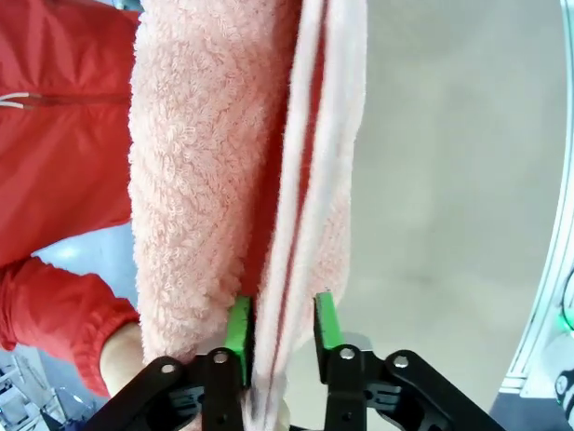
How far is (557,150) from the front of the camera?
38.3cm

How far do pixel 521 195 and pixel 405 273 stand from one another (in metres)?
0.219

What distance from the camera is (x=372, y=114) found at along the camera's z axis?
46.6cm

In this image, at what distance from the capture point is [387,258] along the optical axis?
0.500 m

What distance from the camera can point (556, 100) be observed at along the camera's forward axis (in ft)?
1.209

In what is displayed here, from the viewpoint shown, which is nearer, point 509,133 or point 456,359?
point 509,133

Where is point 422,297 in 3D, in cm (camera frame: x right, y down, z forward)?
(21.4, 12.8, 49.2)

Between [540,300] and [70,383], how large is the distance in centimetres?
343.7

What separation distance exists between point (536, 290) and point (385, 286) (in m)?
0.258

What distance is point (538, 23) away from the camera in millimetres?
350

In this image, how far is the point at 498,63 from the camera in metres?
0.390

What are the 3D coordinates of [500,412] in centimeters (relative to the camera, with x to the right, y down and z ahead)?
(123.4, 112.4, 142.2)

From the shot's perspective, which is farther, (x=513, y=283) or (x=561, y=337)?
(x=561, y=337)

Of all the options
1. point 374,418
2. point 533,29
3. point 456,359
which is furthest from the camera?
point 374,418

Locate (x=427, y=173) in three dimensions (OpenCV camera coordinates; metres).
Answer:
(0.203, -0.061, 0.458)

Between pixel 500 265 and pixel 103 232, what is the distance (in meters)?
2.033

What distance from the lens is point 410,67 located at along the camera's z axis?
1.425 ft

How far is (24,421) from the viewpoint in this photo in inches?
95.40

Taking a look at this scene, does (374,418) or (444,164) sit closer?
(444,164)

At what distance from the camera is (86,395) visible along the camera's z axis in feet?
7.693

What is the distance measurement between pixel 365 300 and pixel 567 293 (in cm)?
47.0

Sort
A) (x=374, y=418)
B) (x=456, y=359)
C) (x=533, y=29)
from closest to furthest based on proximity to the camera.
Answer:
(x=533, y=29)
(x=456, y=359)
(x=374, y=418)

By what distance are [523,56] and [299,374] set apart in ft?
2.184
